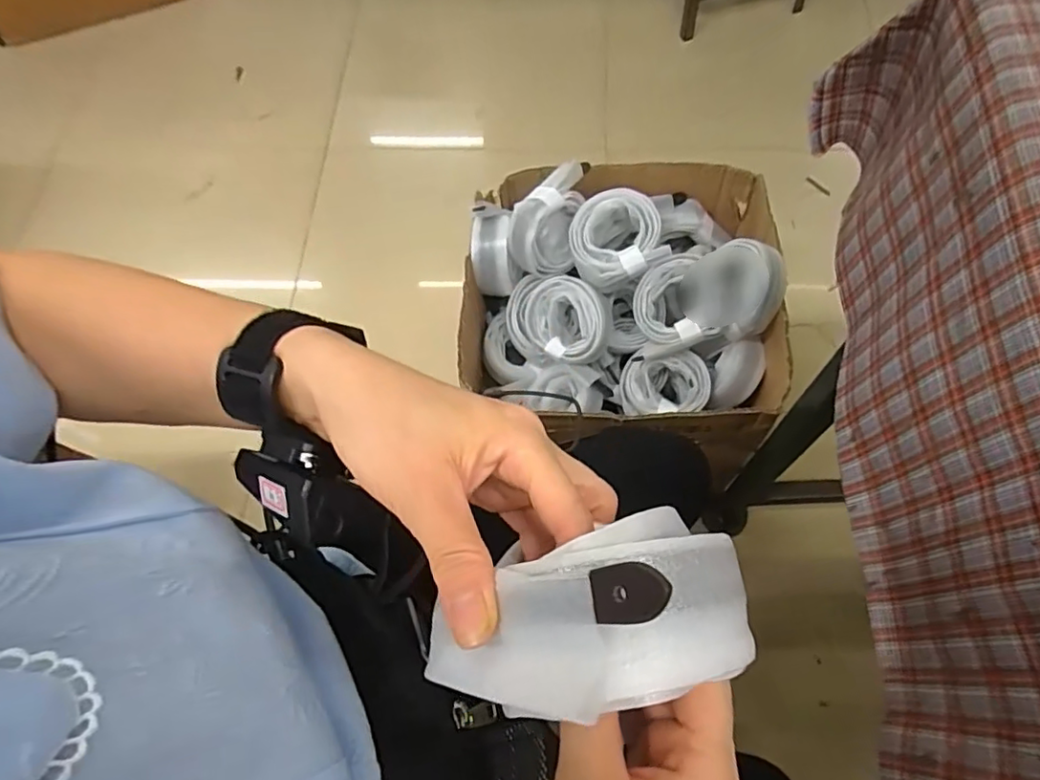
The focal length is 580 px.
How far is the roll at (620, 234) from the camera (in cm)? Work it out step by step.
Edge pixels: (572, 258), (660, 214)
Real size ≈ 12.4 cm
Size in pixels = √((660 − 572)² + (258 − 214)²) = 98 px
Distance = focal length × real size / size in pixels = 580 × 12.4 / 98 = 73.4 cm
